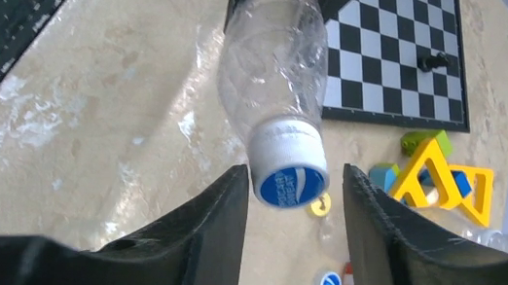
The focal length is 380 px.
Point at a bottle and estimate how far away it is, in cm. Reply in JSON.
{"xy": [272, 74], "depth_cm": 16.6}
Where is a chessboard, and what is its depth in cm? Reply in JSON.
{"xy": [402, 19], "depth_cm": 53.8}
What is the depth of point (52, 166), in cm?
30.0
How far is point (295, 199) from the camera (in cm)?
15.1
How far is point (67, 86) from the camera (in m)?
0.313
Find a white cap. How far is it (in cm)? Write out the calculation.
Pixel: (285, 147)
Opposite edges: (280, 118), (295, 207)
Apparent size = sqrt((295 - 280)**2 + (207 - 118)**2) = 90 px
Real size ~ 3.5 cm
Depth = focal length * real size / apparent size = 380 * 3.5 / 90 = 14.8 cm
